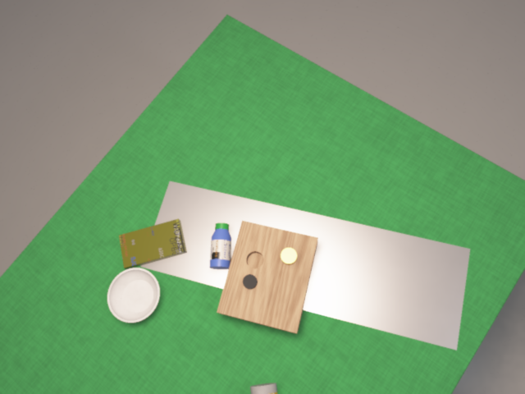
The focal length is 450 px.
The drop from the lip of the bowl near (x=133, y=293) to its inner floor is 2.6 cm.
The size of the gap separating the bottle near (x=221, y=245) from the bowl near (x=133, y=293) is 11.0 cm.
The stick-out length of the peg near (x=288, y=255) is 1.8 cm.
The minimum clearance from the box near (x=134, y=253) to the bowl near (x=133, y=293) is 1.4 cm.
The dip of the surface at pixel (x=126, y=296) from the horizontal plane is 1 degree.
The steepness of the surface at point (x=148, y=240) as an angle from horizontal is 0 degrees.
